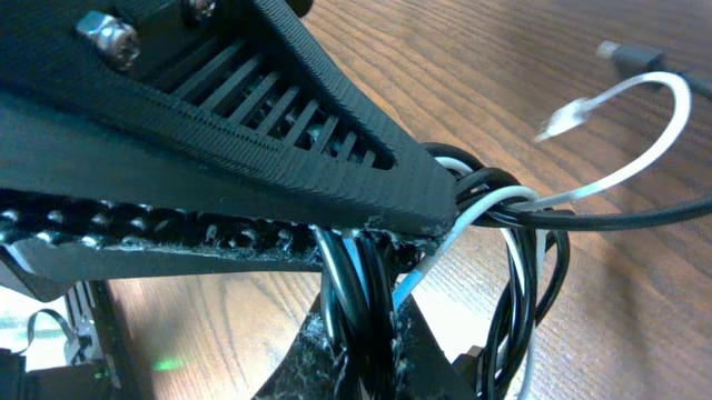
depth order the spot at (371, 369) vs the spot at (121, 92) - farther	The spot at (371, 369)
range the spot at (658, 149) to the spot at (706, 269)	0.068m
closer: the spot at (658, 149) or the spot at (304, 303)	The spot at (658, 149)
